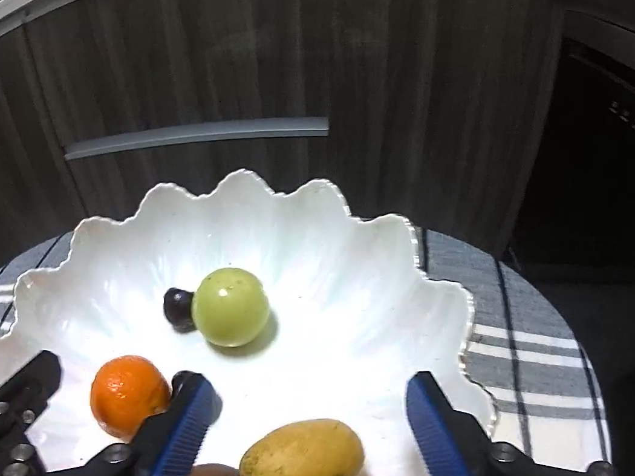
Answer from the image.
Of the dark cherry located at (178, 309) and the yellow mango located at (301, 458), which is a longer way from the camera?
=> dark cherry
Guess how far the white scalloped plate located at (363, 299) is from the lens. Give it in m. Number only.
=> 0.227
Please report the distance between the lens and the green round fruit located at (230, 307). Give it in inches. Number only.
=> 8.2
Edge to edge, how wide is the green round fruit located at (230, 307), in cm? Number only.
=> 4.8
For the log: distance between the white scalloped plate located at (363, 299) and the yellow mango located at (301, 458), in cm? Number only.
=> 11.5
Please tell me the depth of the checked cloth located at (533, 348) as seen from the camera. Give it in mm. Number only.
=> 227
